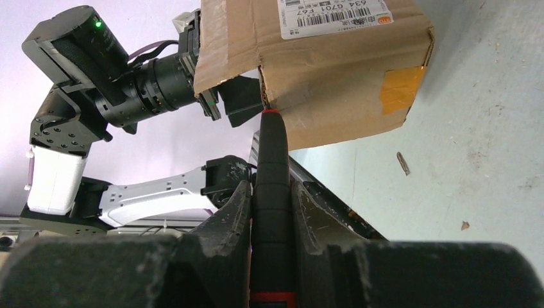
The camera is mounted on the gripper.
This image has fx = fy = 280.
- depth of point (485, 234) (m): 0.19
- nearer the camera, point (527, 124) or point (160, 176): point (527, 124)
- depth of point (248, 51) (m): 0.18
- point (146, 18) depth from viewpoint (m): 0.64
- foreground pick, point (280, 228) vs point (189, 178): point (280, 228)
